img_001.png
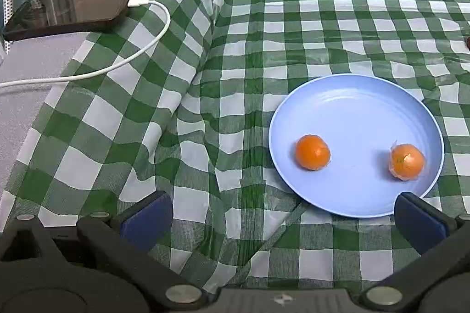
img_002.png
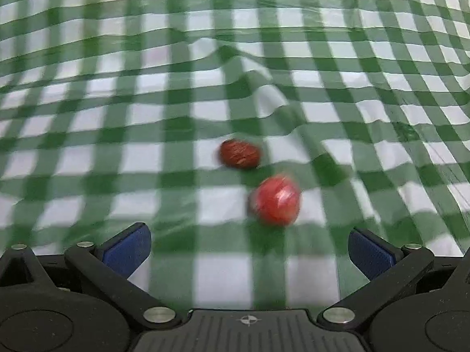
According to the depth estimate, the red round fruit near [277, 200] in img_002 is 187 mm from the camera.
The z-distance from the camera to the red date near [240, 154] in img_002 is 228 mm.
